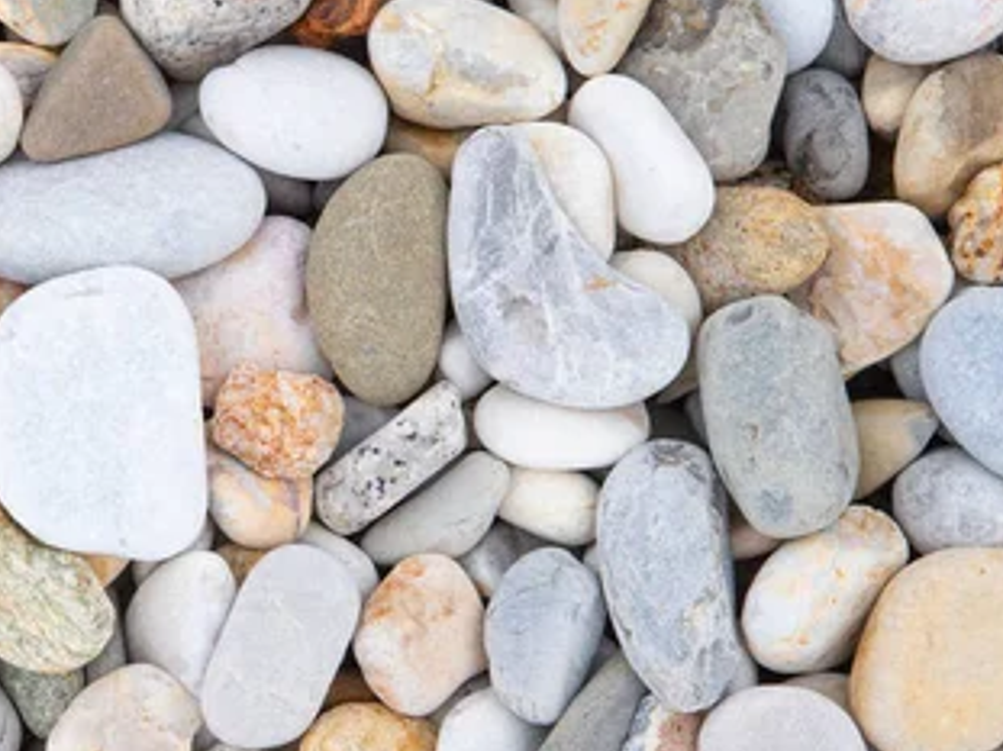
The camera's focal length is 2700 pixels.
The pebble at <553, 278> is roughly 0.025 m across.
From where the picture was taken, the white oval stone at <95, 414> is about 0.429 m away.
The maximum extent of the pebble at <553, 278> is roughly 0.048 m.
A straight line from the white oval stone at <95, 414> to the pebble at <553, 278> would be 0.077 m long.
